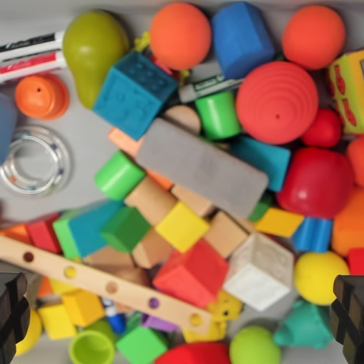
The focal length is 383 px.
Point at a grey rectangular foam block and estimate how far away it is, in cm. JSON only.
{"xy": [203, 167], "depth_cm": 37.4}
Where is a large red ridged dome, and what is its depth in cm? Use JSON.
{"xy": [277, 102], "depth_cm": 35.7}
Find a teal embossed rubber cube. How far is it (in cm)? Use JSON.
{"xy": [132, 93], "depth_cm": 35.3}
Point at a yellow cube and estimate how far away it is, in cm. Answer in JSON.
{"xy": [182, 226], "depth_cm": 42.5}
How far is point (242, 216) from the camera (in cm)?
38.3
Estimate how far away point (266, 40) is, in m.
0.371
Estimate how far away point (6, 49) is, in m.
0.407
